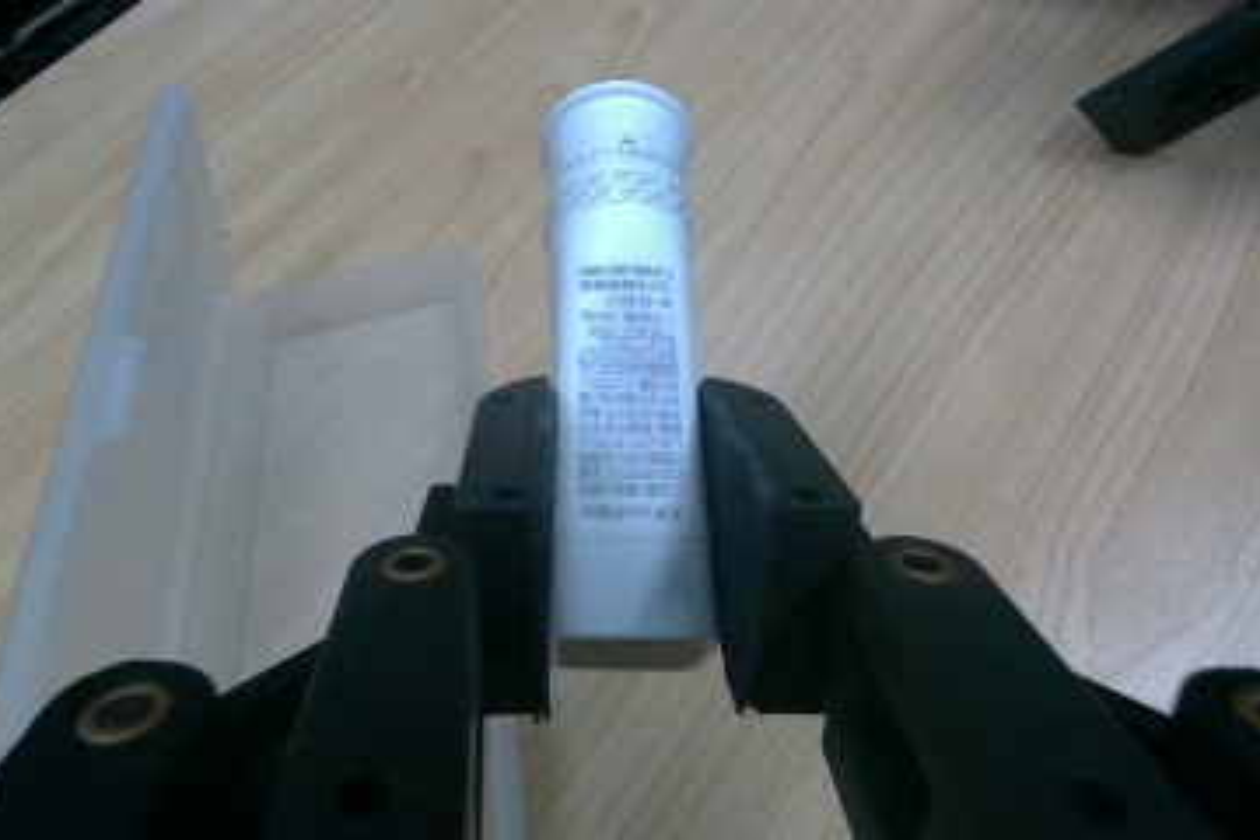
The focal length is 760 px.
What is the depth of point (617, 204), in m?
0.116
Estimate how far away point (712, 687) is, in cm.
16.1
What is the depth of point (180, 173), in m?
0.162
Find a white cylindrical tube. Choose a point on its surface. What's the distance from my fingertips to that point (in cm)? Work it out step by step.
Where the fingertips would meet: at (618, 471), depth ≈ 11.4 cm
White cylindrical tube: at (624, 376), depth ≈ 10.1 cm
Ahead = object depth - fingertip depth = 10.1 - 11.4 = -1.3 cm
Right of the fingertips ≈ 0.0 cm
Down from the fingertips ≈ -1.3 cm
Distance = sqrt(ahead^2 + right^2 + down^2) = sqrt((-1.3)^2 + 0.0^2 + (-1.3)^2) = 1.8 cm
